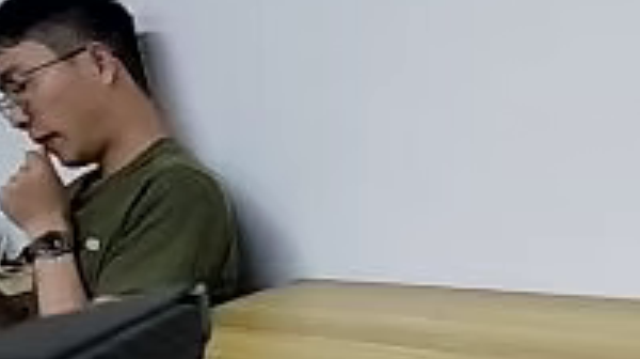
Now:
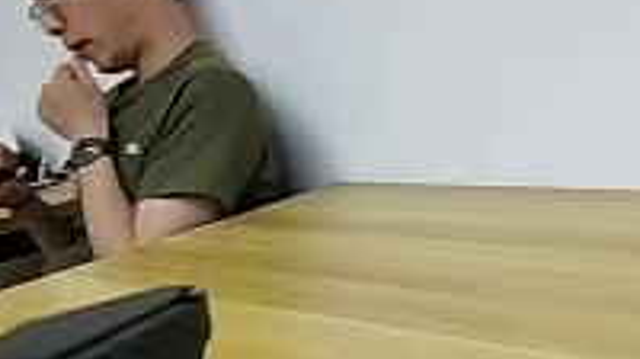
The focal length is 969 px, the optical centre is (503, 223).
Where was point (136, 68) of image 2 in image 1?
[100, 163]
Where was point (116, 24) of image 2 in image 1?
[85, 119]
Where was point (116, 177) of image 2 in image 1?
[76, 273]
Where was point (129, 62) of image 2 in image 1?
[95, 156]
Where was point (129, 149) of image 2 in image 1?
[90, 244]
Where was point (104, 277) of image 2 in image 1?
out of view
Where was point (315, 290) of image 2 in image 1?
out of view
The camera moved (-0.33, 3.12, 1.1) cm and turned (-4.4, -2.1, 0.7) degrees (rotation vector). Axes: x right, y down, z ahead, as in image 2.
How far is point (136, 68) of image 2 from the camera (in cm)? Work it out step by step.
Same point in image 1: (100, 163)
Lens distortion: small
Without the rotation = (100, 163) rotated by (4.4, 2.1, -0.7) degrees = (137, 94)
Parallax in y = 94 − 68 = 26 px
Pixels from centre = 94 − 223 = -129 px
Depth = (focal length × move down − pixels from centre × move ahead) ÷ parallax = (969 × 3.12 − (-129) × 1.1) ÷ 26 = (3023.28 − (-141.9)) ÷ 26 = 3165.18 ÷ 26 = 121.7 cm
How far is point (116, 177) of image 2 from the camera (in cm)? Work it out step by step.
Same point in image 1: (76, 273)
Lens distortion: small
Without the rotation = (76, 273) rotated by (4.4, 2.1, -0.7) degrees = (118, 203)
Parallax in y = 203 − 177 = 26 px
Pixels from centre = 203 − 223 = -20 px
Depth = (focal length × move down − pixels from centre × move ahead) ÷ parallax = (969 × 3.12 − (-20) × 1.1) ÷ 26 = (3023.28 − (-22)) ÷ 26 = 3045.28 ÷ 26 = 117.1 cm
